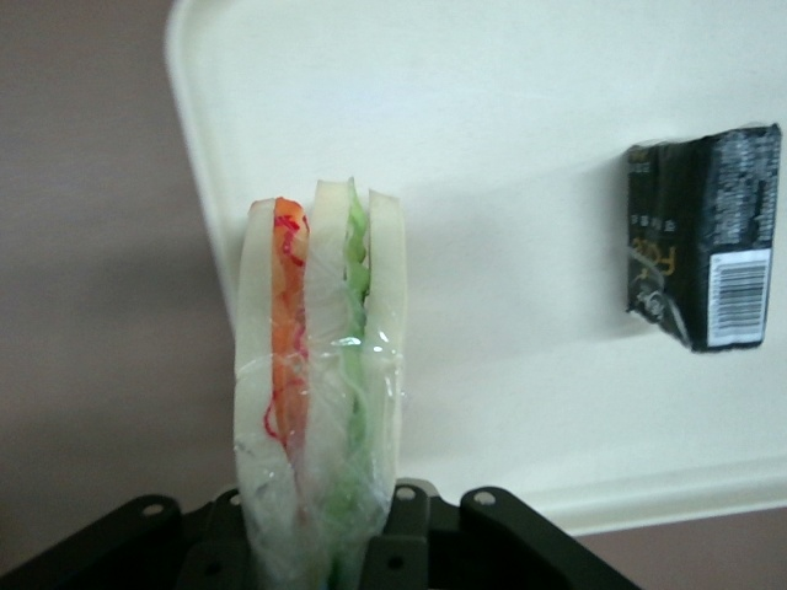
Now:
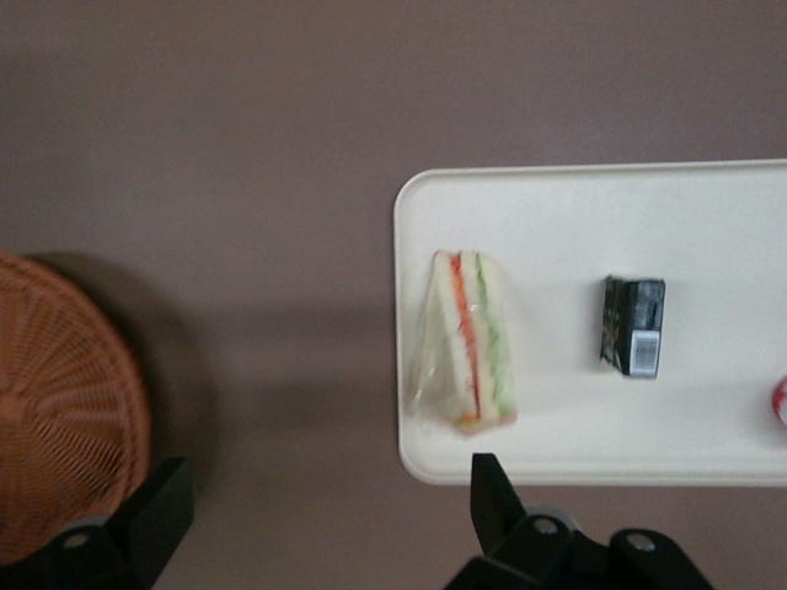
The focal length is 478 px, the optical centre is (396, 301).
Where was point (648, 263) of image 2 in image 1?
[710, 111]
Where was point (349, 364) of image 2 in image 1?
[168, 382]
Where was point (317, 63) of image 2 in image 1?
out of view
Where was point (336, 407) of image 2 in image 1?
[163, 458]
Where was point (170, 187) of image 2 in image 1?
out of view
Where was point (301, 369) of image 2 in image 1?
[84, 402]
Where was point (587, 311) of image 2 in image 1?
[593, 224]
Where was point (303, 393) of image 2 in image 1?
[98, 444]
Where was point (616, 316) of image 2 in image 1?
[667, 227]
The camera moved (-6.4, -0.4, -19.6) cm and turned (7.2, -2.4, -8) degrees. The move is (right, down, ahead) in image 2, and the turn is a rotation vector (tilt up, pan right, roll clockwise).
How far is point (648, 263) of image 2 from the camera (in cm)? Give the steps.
Same point in image 1: (710, 111)
Lens distortion: small
With the camera's turn undone = (710, 111) rotated by (-7.2, 2.4, 8) degrees = (747, 219)
Parallax in x = 747 − 648 = 99 px
Pixels from centre = 747 − 396 = 351 px
Depth = (focal length × move right − pixels from centre × move ahead) / parallax = (478 × (-6.4) − 351 × (-19.6)) / 99 = (-3059.2 − (-6879.6)) / 99 = 3820.4 / 99 = 38.6 cm
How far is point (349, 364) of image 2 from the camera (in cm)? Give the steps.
Same point in image 1: (168, 382)
Lens distortion: small
With the camera's turn undone = (168, 382) rotated by (-7.2, 2.4, 8) degrees = (173, 411)
Parallax in x = 173 − 349 = -176 px
Pixels from centre = 173 − 396 = -223 px
Depth = (focal length × move right − pixels from centre × move ahead) / parallax = (478 × (-6.4) − (-223) × (-19.6)) / (-176) = (-3059.2 − 4370.8) / (-176) = -7430 / (-176) = 42.2 cm
